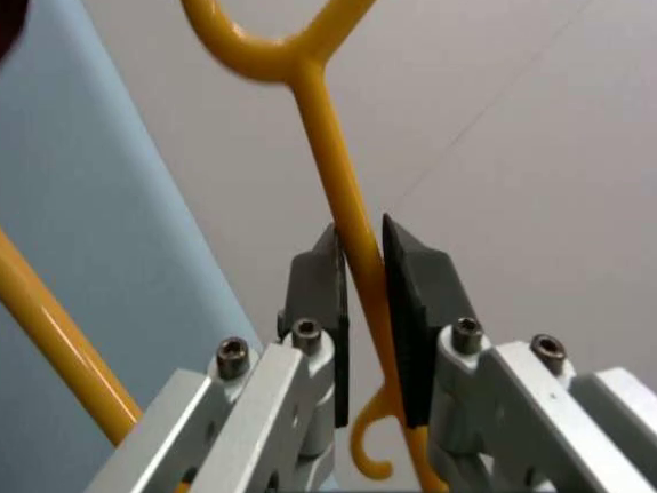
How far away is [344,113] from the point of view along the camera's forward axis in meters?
0.725

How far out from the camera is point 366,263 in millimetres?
127

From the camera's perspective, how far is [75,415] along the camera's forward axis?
1.781 feet

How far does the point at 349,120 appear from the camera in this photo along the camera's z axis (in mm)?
722

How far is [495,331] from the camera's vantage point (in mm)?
624

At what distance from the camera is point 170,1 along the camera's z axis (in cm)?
80.8

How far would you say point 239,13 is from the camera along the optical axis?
30.58 inches
